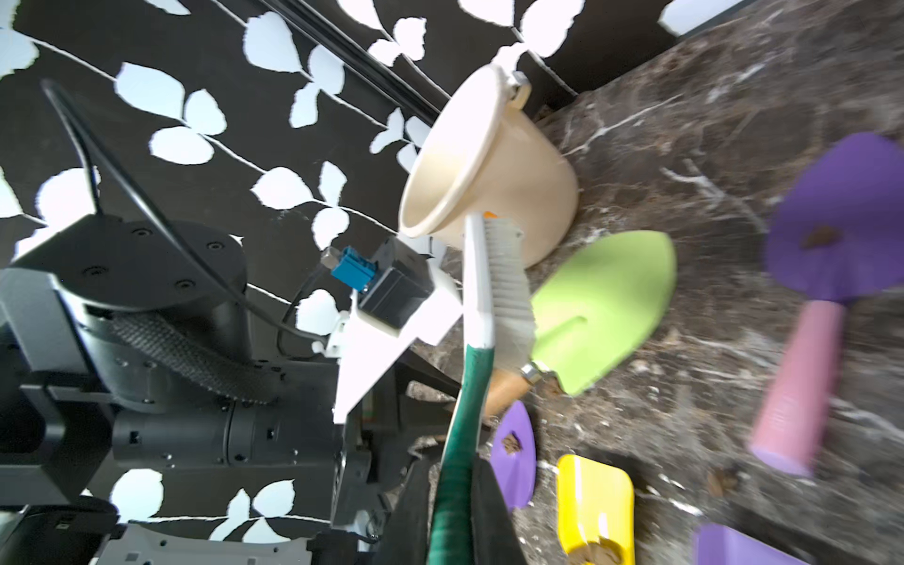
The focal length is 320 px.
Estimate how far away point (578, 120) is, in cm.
49.3
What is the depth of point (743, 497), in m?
0.208
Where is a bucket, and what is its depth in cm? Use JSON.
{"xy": [488, 165], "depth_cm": 32.8}
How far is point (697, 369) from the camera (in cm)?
25.4
